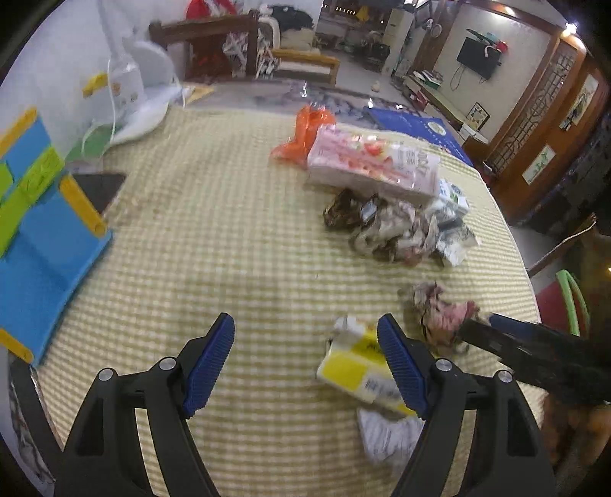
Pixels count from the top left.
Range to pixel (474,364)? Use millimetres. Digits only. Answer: 205
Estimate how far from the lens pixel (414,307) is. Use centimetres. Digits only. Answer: 22.2
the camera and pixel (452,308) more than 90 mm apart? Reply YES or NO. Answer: YES
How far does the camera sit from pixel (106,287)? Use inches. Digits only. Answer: 6.8
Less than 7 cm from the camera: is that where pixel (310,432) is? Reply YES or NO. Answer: NO
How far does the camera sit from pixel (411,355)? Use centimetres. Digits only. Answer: 8.0
